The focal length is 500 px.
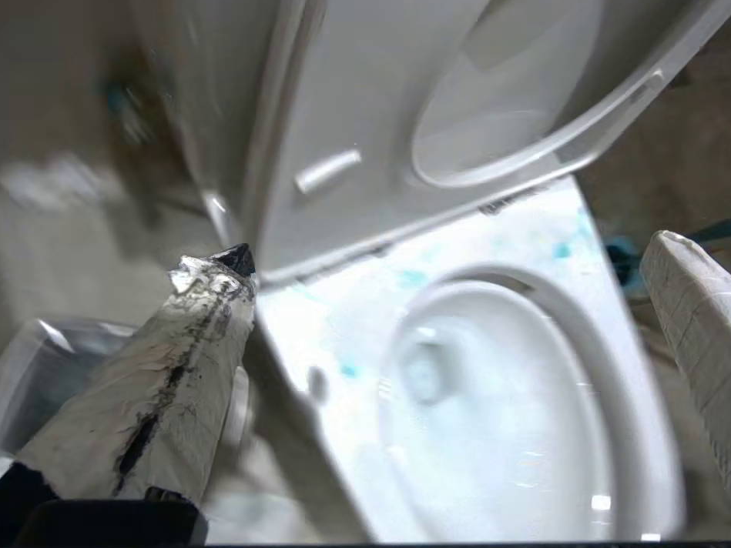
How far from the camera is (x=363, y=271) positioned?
52.8 centimetres

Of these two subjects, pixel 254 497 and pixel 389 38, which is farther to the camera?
pixel 254 497

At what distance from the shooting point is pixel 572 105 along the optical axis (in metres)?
0.484

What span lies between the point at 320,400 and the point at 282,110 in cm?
27.9

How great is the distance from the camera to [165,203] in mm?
985

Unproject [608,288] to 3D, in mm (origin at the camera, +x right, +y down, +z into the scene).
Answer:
(305, 18, 602)

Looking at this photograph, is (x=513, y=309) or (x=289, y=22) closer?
(x=289, y=22)

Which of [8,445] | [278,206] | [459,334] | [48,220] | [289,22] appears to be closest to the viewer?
[289,22]

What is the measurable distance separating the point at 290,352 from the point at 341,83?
26.8 cm

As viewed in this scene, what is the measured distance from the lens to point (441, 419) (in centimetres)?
69.4

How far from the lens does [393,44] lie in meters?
0.293

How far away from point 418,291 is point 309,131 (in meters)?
0.257

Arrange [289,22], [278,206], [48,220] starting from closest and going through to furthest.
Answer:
[289,22] → [278,206] → [48,220]

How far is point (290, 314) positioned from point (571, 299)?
13.40 inches

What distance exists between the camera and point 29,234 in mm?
902

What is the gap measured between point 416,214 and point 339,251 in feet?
0.297

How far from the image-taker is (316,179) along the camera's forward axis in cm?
38.1

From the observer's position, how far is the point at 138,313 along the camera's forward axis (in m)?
0.899

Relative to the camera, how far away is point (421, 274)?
0.548 m

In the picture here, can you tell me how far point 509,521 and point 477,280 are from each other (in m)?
0.310

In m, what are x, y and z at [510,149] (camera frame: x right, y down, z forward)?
(0.145, -0.124, 0.491)

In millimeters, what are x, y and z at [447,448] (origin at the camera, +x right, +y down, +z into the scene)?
(113, 238, 668)

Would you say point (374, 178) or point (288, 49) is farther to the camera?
point (374, 178)
